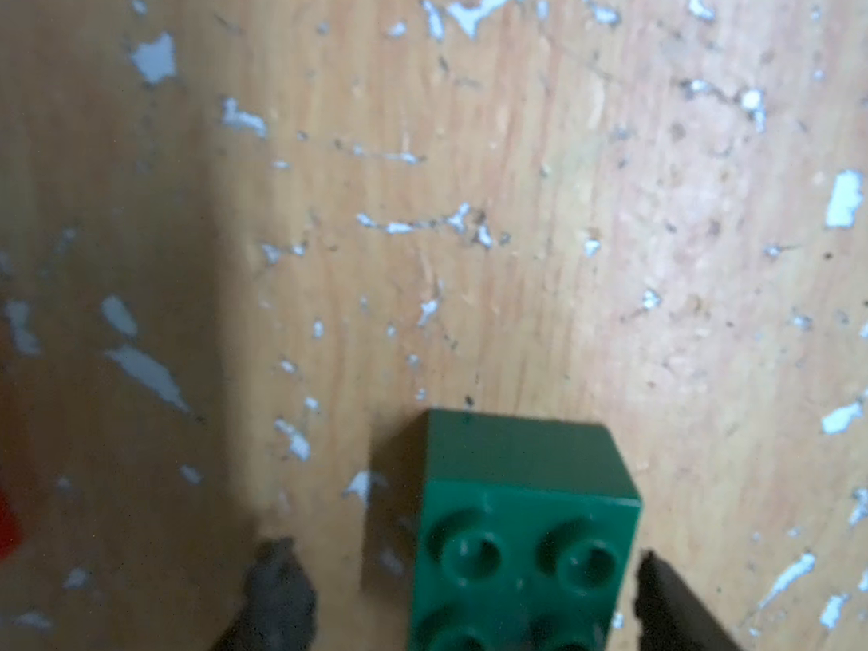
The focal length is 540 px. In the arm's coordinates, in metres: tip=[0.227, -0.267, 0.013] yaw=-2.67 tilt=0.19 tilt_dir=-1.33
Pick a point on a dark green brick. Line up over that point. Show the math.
Dark green brick: pixel (531, 501)
Spot straight below the gripper: (462, 587)
Gap right in the image ≈ 0.009 m
Gap up in the image ≈ 0.027 m
Image right, in the arm's axes = (cos(yaw), sin(yaw)) = (cos(-2.67), sin(-2.67)) = (-0.891, -0.454)
Image up, in the arm's axes = (-sin(yaw), cos(yaw)) = (0.454, -0.891)
Move = gap right × image right + gap up × image up = 0.009 × (-0.891, -0.454) + 0.027 × (0.454, -0.891) = (0.004, -0.028) m
New position = tip + move = (0.227, -0.267) + (0.004, -0.028) = (0.231, -0.295) m
Length of the move = √(0.004² + (-0.028)²) = 0.028 m
Lined up before moving (within 0.02 m)? 0.028 ≥ 0.02, so no
